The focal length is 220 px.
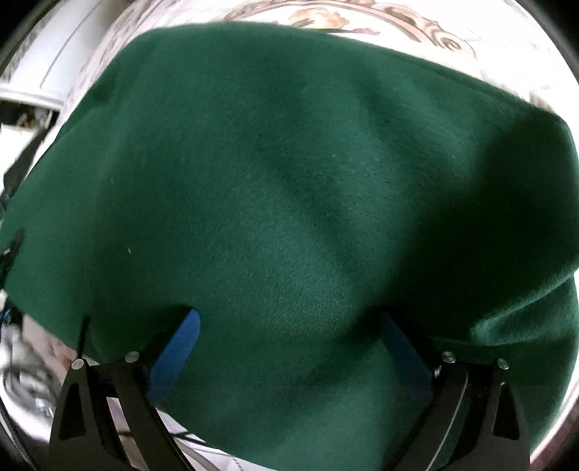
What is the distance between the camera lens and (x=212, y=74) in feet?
0.377

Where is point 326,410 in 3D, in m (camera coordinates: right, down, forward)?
(0.025, 0.105, 0.113)

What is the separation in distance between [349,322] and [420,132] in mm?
107

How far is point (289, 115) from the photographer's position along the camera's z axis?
0.108 metres

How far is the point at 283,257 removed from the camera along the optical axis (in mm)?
111

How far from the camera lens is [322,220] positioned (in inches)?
4.26

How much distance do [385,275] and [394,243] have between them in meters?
0.016

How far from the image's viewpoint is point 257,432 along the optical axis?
121 millimetres

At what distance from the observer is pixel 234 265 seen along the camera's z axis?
4.57 inches

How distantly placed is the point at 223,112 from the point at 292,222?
8.1cm

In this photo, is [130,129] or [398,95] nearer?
[398,95]

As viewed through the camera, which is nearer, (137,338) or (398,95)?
(398,95)

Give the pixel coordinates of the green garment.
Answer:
[289,180]

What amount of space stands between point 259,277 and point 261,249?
1.4 cm

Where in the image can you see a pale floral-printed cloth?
(415, 32)

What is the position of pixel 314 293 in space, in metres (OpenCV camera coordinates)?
(0.013, 0.024, 0.110)

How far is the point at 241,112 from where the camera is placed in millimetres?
113

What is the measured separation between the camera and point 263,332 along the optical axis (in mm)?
116
